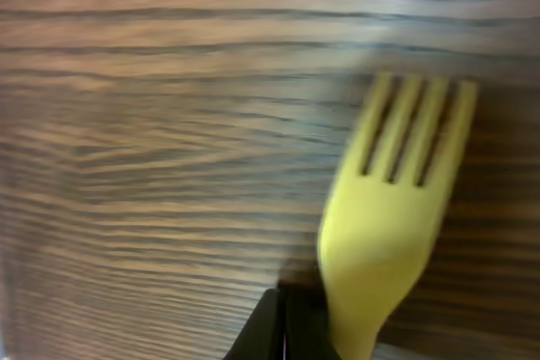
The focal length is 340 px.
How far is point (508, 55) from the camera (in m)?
0.067
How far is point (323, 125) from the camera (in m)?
0.082
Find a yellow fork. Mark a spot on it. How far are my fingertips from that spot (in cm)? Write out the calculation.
Where the fingertips would meet: at (278, 309), depth ~ 9.5 cm
Yellow fork: at (394, 180), depth ~ 7.9 cm
Ahead = object depth - fingertip depth = 7.9 - 9.5 = -1.6 cm
Right of the fingertips ~ 2.7 cm
Down from the fingertips ~ -3.6 cm
Total distance = sqrt(ahead**2 + right**2 + down**2) = sqrt((-1.6)**2 + 2.7**2 + (-3.6)**2) = 4.8 cm
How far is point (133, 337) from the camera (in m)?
0.122
